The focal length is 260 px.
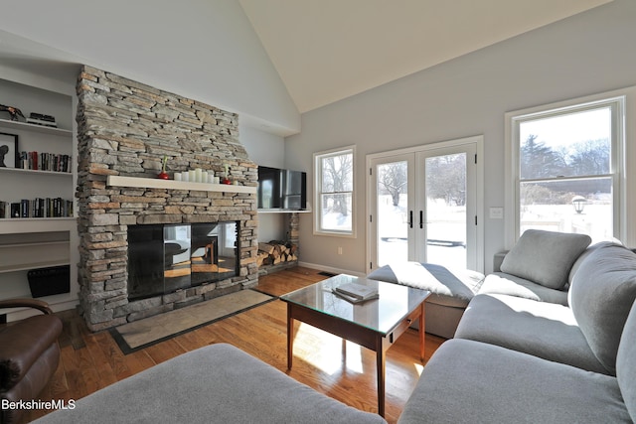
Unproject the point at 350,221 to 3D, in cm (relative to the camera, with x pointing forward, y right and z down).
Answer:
(425, 53, 16)

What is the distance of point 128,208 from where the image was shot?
2.60 meters

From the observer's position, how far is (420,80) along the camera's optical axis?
3445 mm

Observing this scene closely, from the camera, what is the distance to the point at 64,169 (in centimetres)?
293

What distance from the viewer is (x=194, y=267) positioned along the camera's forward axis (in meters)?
3.10

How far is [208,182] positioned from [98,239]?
118 cm

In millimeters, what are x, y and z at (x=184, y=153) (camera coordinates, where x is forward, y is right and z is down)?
(3096, -1590, -697)

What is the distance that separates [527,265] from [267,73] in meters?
4.18

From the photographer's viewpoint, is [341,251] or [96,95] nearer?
[96,95]

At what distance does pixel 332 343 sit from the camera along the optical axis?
7.06 feet

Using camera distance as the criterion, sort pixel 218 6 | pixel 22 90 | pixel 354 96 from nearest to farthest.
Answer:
pixel 22 90 < pixel 218 6 < pixel 354 96

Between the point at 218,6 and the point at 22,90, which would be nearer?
the point at 22,90

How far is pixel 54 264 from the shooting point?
2750mm

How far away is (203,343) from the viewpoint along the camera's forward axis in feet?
7.16

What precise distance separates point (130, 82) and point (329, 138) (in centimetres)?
275

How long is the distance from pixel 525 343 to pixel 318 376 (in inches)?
47.4

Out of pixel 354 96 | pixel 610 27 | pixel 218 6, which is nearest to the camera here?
pixel 610 27

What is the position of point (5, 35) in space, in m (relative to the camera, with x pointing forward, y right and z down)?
(2.07, -2.48, -1.41)

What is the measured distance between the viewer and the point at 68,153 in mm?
3096

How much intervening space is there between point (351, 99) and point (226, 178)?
2.32 m

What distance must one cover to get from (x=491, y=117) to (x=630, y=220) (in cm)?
155

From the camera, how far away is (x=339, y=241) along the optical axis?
436cm
